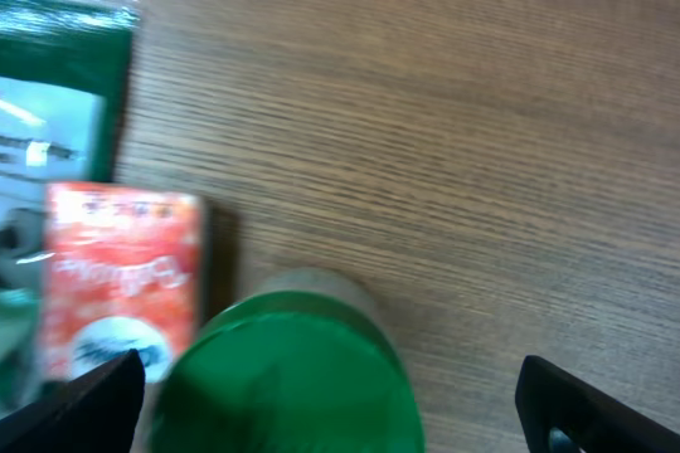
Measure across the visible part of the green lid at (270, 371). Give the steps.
True size ≈ 5.3 cm
Edges: (173, 371), (403, 371)
Size in pixels = 403 − 173 = 230 px
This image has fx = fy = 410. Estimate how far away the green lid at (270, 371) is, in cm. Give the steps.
Depth = focal length × true size ÷ size in pixels = 410 × 5.3 ÷ 230 = 9.4 cm
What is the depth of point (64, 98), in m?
0.166
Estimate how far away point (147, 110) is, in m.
0.176
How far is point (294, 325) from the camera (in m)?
0.093
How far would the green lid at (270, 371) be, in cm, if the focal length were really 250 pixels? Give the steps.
Depth = focal length × true size ÷ size in pixels = 250 × 5.3 ÷ 230 = 5.8 cm
